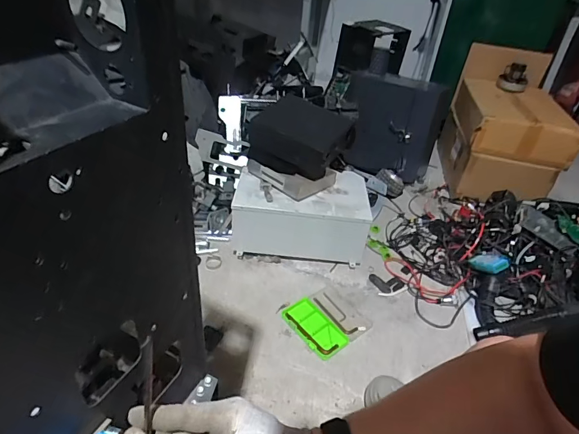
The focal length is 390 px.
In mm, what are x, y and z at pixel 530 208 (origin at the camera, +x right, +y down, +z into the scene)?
(869, -30, 1395)

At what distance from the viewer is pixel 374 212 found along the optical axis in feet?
4.88

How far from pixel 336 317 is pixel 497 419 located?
0.80 m

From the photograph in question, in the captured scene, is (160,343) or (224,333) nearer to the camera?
(160,343)

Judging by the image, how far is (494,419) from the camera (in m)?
0.34

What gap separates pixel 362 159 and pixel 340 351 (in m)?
0.92

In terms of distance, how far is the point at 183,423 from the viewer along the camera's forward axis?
1.111 feet

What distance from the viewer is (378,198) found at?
5.071 feet

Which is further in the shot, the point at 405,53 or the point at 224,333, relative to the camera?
the point at 405,53

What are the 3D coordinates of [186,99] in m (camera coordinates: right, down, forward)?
(-0.366, -0.420, 1.405)

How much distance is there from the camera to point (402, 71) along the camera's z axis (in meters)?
2.45

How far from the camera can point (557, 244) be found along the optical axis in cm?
127.5

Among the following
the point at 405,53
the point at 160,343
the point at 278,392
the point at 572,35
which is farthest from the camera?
the point at 405,53

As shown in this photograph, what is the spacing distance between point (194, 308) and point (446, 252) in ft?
3.69

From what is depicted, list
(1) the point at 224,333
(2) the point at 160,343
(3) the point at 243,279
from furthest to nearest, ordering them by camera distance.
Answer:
(3) the point at 243,279 > (1) the point at 224,333 > (2) the point at 160,343

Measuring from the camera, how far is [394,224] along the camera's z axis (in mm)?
1475

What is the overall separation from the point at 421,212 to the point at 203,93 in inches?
37.86

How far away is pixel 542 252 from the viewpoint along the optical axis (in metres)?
1.26

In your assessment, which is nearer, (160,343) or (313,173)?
(160,343)

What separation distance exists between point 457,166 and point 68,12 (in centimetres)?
168.2

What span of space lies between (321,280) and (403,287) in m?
0.26

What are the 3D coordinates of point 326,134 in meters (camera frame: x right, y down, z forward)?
(0.138, -0.311, 1.475)

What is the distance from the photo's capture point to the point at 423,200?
5.371 feet
